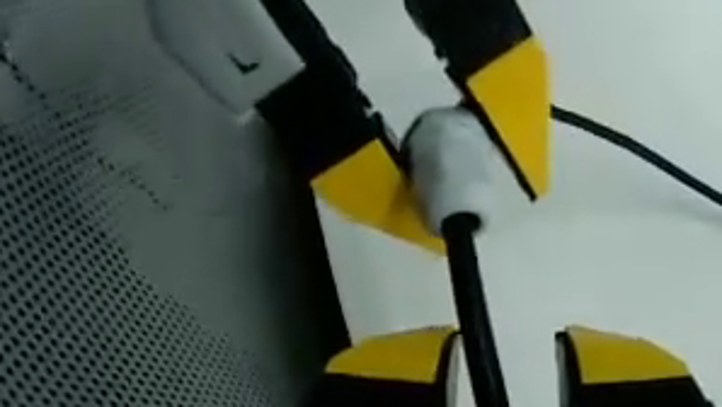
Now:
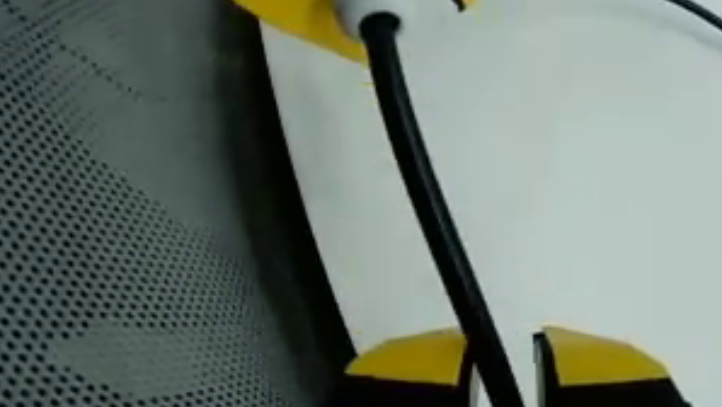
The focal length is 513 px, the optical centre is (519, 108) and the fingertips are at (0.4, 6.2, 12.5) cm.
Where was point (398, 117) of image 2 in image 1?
[470, 313]
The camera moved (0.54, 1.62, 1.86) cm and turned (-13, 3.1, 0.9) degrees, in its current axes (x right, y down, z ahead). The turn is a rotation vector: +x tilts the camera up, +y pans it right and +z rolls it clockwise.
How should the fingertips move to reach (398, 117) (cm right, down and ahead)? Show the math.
In image 1: (470, 313)
Lens distortion: too large to triangulate
Estimated depth ≈ 9.6 cm
Right of the camera = (x − centre x) × depth / focal length = (398 − 519) × 9.6 / 513 = -2.3 cm
Down from the camera = (y − centre y) × depth / focal length = (117 − 108) × 9.6 / 513 = 0.2 cm
Offset = (right, down, depth) − fingertips = (-2.3, 0.2, 9.6) − (0.4, 6.2, 12.5) = (-2.7, -6.0, -2.9) cm
Between the fingers? no
